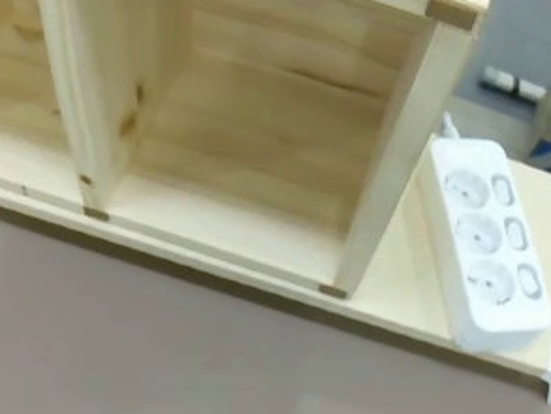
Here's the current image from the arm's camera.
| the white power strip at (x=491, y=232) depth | 51.3 cm |
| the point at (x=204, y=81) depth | 58.4 cm |
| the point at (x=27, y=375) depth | 49.9 cm |
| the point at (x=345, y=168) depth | 55.0 cm |
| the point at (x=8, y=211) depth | 57.5 cm |
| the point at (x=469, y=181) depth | 53.9 cm |
